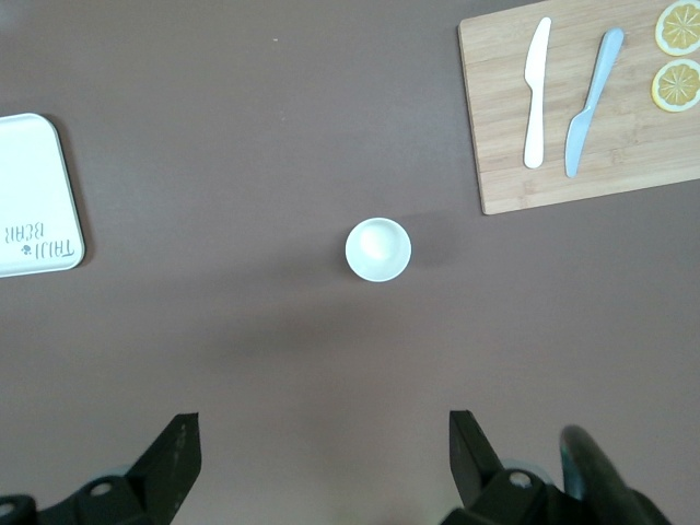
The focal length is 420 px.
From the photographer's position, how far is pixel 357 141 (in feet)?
1.835

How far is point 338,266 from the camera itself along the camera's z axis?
0.590 metres

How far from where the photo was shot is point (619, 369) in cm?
57.9

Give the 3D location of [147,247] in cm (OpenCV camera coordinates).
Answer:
(-29.6, -2.4, 60.8)

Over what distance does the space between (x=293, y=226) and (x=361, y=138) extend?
150mm

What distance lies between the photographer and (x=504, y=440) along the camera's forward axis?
0.611 metres

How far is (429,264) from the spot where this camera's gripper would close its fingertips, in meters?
0.435

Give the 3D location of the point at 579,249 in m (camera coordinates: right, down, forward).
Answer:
(0.300, -0.019, 0.557)

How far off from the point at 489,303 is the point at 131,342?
0.528 metres

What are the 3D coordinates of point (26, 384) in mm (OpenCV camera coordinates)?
(-515, 190, 663)

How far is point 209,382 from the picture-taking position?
635 millimetres

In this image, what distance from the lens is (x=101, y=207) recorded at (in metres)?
0.603

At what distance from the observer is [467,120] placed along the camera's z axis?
0.542 metres

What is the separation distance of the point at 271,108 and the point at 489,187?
303mm

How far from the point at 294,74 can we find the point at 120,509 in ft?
1.794

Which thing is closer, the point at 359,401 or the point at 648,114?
the point at 648,114

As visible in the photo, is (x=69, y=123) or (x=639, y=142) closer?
(x=639, y=142)

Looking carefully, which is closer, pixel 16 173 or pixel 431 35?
pixel 431 35

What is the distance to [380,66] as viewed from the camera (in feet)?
1.771

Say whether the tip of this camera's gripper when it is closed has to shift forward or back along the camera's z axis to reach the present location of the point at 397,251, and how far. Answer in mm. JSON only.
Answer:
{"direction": "forward", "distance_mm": 375}

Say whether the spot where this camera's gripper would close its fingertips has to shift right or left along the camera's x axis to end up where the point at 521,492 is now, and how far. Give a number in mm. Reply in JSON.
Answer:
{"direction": "right", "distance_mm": 50}

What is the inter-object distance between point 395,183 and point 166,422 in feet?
1.649

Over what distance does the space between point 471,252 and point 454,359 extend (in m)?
0.154

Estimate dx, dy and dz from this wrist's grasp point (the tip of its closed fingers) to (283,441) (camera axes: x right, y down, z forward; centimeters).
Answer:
(-9.3, 21.0, 47.7)

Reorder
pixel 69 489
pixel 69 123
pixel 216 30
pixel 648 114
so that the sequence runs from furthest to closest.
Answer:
pixel 69 489 → pixel 69 123 → pixel 216 30 → pixel 648 114

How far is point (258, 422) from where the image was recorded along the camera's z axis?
0.640 m

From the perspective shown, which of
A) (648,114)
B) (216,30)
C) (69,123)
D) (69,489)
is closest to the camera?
(648,114)
